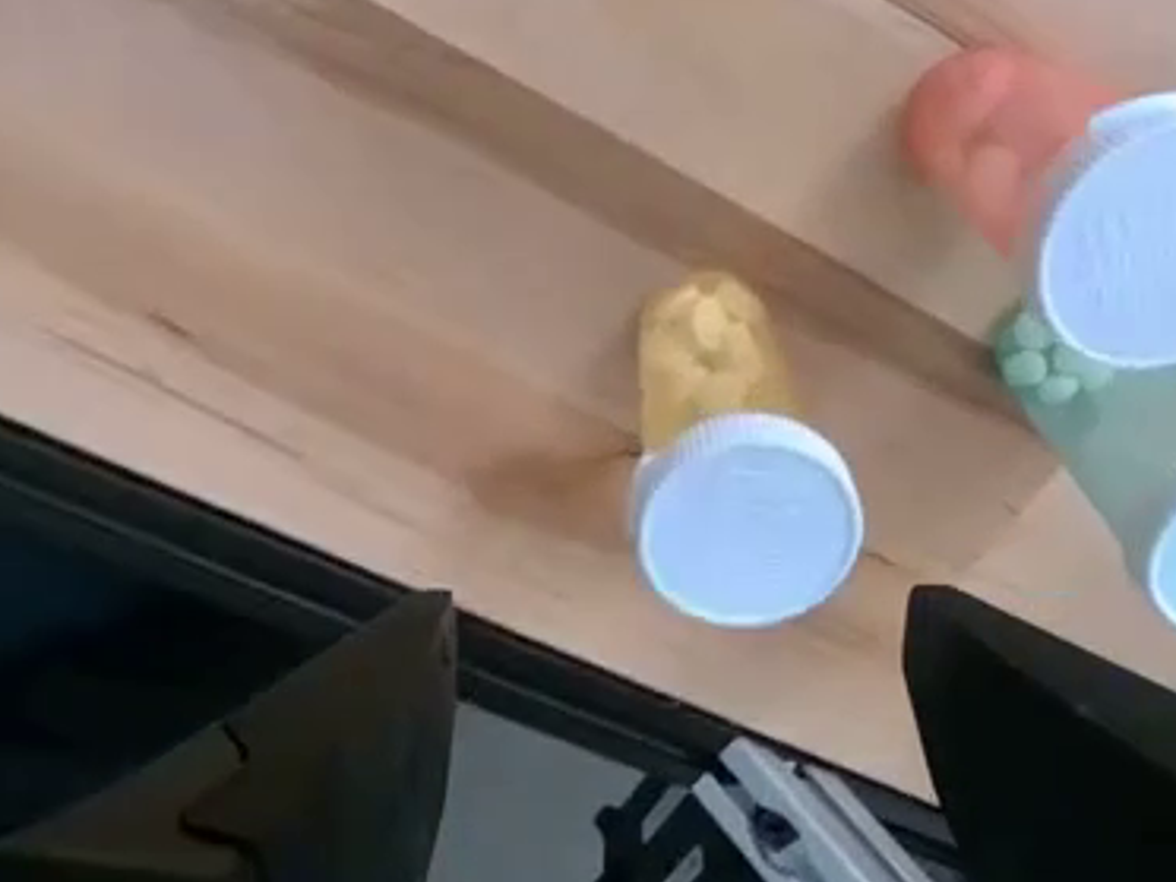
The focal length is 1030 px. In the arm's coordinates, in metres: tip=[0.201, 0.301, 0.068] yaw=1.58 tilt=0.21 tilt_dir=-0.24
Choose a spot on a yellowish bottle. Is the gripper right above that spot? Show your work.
Yellowish bottle: pixel (744, 504)
Where the gripper would land: (694, 534)
Offset right in the picture ≈ 0.005 m
Offset up in the picture ≈ 0.004 m
Picture right, in the arm's axes = (cos(yaw), sin(yaw)) = (cos(1.58), sin(1.58)) = (-0.009, 1.000)
Picture up, in the arm's axes = (-sin(yaw), cos(yaw)) = (-1.000, -0.009)
Move = offset right × picture right + offset up × picture up = 0.005 × (-0.009, 1.000) + 0.004 × (-1.000, -0.009) = (-0.004, 0.005) m
Target = tip + move = (0.201, 0.301) + (-0.004, 0.005) = (0.197, 0.306) m
Length of the move = √((-0.004)² + 0.005²) = 0.006 m
Lined up (within 0.02 m)? 0.006 < 0.02, so yes
